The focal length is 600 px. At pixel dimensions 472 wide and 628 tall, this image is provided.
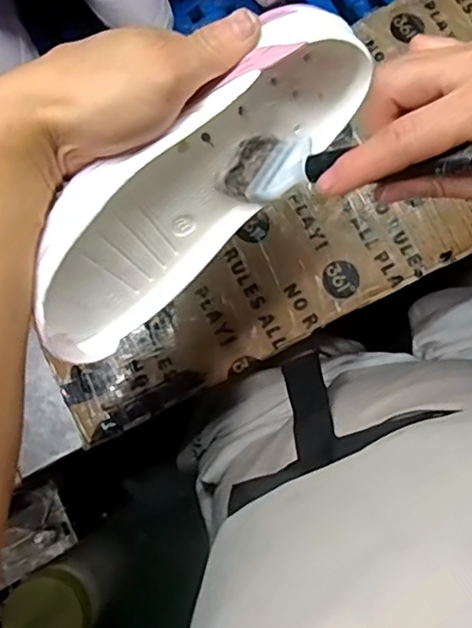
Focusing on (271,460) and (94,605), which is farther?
(94,605)

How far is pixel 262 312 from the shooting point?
1.732ft

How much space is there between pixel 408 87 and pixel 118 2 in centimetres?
35.8

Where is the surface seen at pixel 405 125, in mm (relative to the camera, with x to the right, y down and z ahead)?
(74, -83, 252)

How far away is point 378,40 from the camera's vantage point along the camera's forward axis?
0.543 metres

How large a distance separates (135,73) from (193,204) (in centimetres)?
8.8

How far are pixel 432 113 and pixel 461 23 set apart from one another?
1.211ft

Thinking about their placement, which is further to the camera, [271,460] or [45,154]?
[271,460]

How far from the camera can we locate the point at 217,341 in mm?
532

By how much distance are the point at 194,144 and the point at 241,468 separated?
344mm

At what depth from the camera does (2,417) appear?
0.951 feet

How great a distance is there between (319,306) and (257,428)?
140 mm

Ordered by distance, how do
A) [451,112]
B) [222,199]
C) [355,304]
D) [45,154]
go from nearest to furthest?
[451,112]
[45,154]
[222,199]
[355,304]

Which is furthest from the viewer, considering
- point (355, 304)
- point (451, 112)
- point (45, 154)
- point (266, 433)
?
point (266, 433)

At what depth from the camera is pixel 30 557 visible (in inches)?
23.61

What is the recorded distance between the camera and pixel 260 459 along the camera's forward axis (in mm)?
552

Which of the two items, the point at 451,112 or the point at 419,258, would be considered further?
the point at 419,258

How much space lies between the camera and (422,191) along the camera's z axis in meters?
0.280

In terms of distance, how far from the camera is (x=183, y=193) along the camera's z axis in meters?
0.323

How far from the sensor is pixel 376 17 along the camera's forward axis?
1.797ft

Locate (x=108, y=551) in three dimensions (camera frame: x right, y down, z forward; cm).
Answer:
(-13.3, 24.9, 66.4)

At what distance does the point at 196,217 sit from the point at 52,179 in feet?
0.277

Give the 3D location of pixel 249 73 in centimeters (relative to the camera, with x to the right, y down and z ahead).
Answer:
(0.7, -11.7, 28.1)
